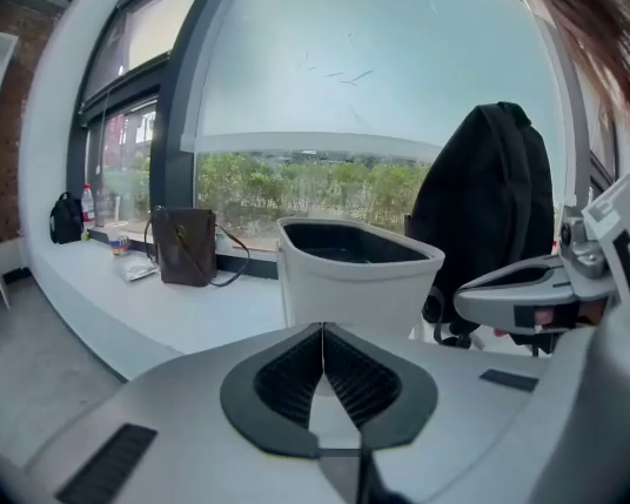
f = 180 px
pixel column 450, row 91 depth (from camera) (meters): 0.330
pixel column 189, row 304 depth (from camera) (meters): 0.334
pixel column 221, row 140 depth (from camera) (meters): 0.439
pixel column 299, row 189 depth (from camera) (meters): 0.490
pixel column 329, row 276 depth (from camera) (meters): 0.134
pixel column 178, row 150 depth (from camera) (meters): 0.396
